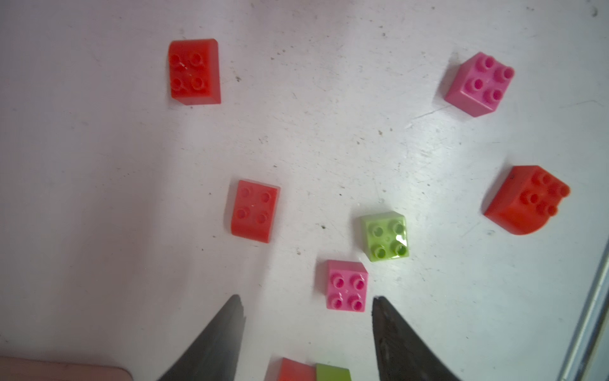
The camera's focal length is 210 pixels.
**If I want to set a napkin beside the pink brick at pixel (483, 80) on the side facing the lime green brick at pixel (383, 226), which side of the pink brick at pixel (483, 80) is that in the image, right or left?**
left

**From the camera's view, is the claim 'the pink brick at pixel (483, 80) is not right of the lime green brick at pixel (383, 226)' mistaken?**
yes

